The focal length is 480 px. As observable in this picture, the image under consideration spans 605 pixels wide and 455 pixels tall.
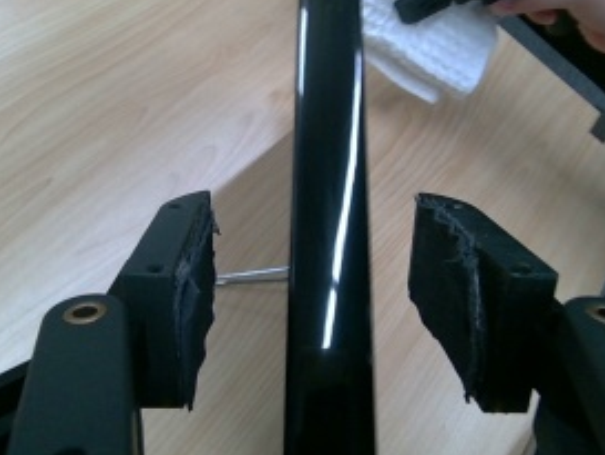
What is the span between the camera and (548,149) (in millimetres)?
526

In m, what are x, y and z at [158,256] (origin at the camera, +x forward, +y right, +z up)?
(0.079, -0.024, -0.005)

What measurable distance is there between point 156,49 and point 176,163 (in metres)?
0.114

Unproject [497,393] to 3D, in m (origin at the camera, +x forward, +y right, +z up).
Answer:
(0.082, 0.032, -0.027)

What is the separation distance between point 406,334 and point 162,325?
0.346 m

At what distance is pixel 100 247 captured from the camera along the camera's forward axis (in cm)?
34.0

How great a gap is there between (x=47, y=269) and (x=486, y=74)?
478mm

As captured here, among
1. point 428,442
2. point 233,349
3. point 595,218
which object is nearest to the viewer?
point 233,349

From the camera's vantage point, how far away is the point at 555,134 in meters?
0.538

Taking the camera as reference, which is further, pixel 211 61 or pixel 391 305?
pixel 211 61

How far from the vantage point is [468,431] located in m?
0.383

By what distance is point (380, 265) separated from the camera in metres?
0.411

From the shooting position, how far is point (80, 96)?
0.378m

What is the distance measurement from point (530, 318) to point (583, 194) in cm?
51.2

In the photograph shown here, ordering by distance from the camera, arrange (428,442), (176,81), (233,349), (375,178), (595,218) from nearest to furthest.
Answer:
(233,349)
(428,442)
(176,81)
(375,178)
(595,218)

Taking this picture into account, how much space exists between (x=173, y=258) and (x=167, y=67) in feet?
1.241

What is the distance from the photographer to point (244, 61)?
1.454 ft

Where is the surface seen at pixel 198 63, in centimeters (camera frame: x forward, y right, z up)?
(42.6, -9.4, 14.8)

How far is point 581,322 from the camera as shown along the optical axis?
6.9 cm

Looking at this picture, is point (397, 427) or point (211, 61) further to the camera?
point (211, 61)

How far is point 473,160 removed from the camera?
1.596ft
